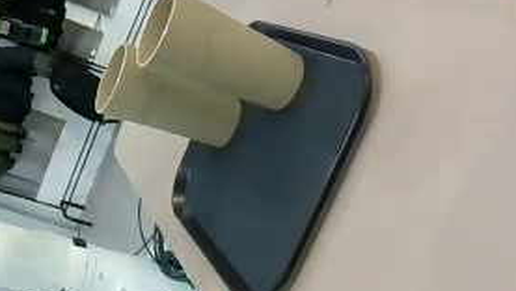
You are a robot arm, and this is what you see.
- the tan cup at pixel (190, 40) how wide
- 68mm.
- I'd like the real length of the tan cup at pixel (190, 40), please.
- 168mm.
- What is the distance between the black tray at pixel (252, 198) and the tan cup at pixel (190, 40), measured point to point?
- 183mm.
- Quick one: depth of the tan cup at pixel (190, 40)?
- 622mm.
